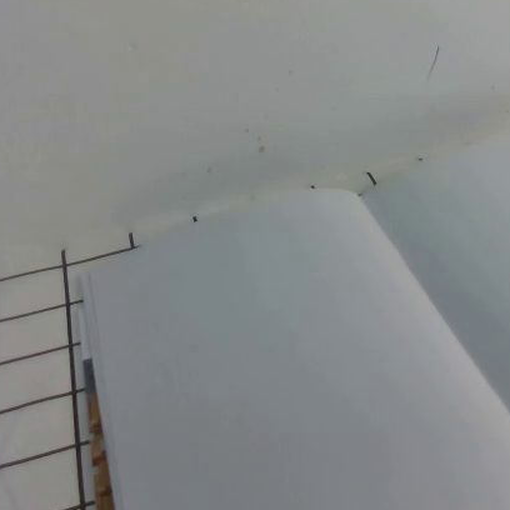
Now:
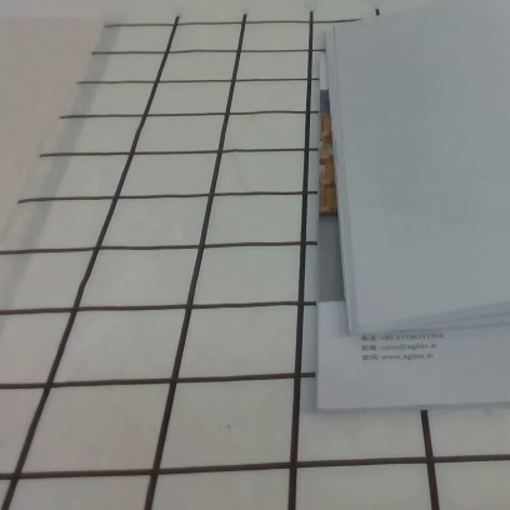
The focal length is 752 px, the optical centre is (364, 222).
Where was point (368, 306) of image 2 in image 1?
out of view
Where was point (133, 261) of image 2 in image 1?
out of view
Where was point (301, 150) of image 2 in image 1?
[72, 447]
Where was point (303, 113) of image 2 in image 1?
[68, 394]
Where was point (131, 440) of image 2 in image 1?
out of view
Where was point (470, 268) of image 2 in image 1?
out of view
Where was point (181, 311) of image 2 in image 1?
out of view
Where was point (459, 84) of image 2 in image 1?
[218, 333]
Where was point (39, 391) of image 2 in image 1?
out of view
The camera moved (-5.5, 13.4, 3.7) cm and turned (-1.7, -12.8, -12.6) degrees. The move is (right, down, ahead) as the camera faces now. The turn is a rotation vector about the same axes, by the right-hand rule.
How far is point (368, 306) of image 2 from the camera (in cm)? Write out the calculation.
In image 1: out of view, so can't triangulate
Depth ≈ 33.9 cm
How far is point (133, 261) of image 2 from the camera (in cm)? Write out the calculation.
In image 1: out of view, so can't triangulate
Depth ≈ 37.6 cm
